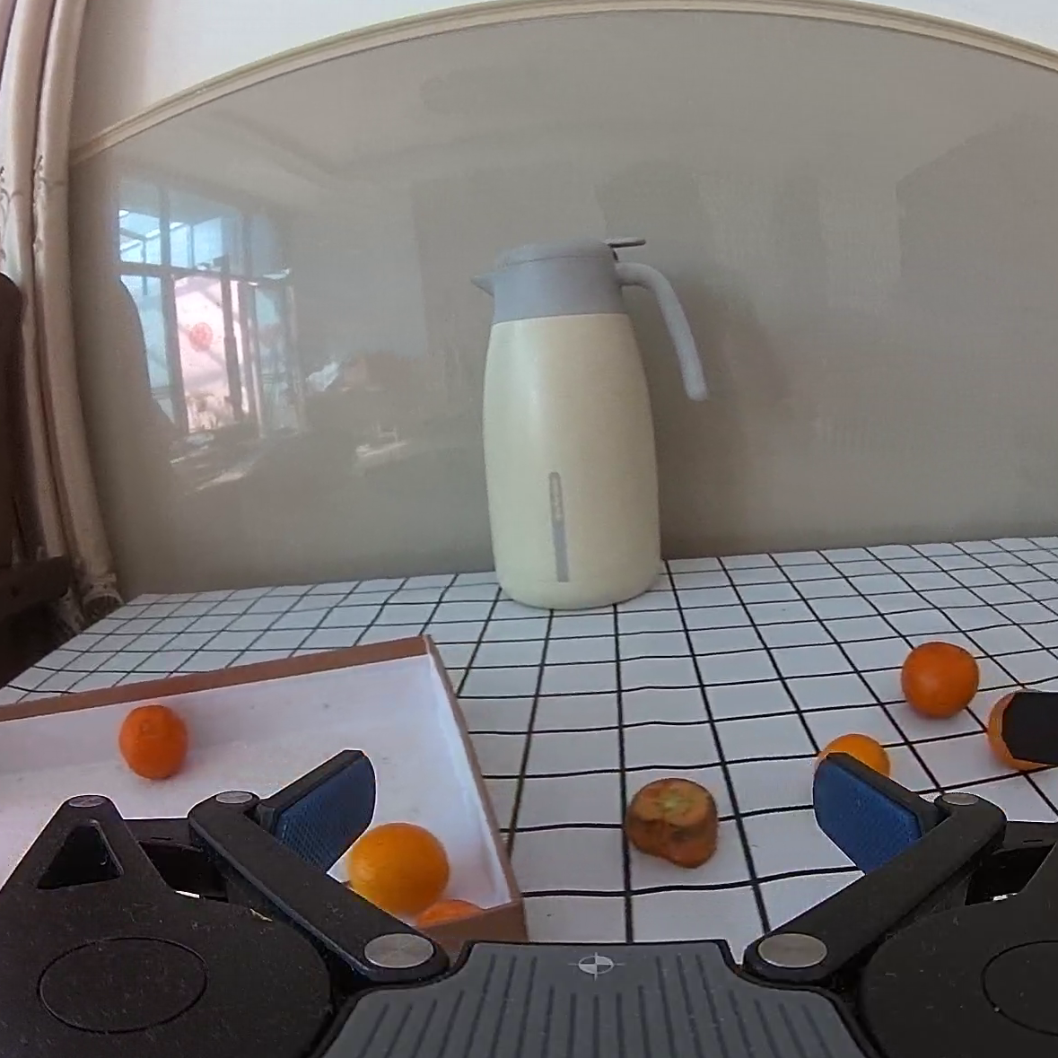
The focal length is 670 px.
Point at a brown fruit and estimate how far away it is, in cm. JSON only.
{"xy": [668, 824], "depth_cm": 23.5}
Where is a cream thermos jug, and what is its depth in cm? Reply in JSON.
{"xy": [569, 447], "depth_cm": 46.2}
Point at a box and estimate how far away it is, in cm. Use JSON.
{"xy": [249, 711], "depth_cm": 32.8}
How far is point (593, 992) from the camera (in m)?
0.055
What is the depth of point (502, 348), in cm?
45.9
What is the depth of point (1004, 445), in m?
0.583
